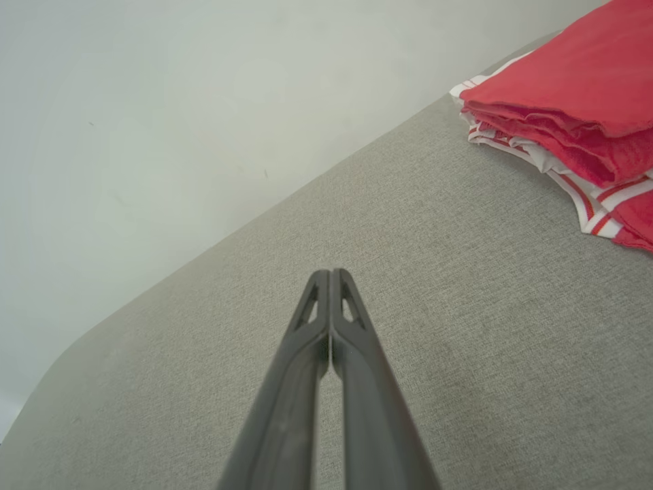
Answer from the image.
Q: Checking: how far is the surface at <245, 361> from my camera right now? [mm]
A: 268 millimeters
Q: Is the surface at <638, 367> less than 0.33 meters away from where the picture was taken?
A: Yes
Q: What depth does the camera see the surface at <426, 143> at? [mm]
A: 358 millimeters
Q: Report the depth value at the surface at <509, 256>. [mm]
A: 203 millimeters
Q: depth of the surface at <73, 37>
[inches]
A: 20.8 inches
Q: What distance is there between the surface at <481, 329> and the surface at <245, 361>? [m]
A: 0.184 meters
